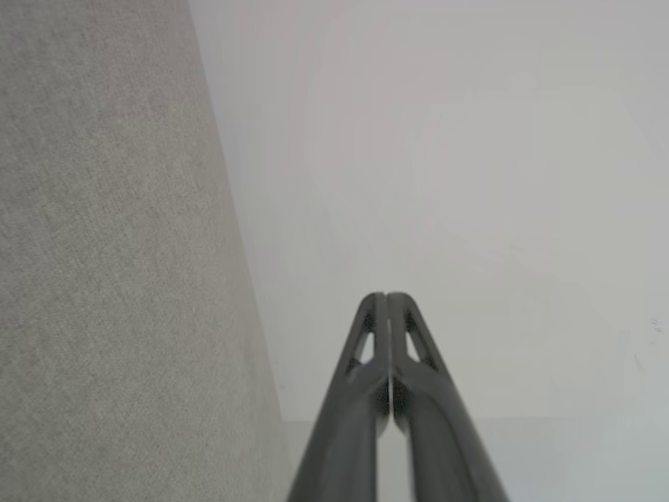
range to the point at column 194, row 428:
32.6 centimeters
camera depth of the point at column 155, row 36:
29.3 centimeters
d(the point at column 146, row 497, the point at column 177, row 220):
16.9 centimeters
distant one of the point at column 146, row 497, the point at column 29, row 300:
the point at column 146, row 497
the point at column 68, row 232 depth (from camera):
21.1 centimeters
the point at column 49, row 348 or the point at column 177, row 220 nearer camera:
the point at column 49, row 348
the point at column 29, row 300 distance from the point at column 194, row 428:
17.2 centimeters
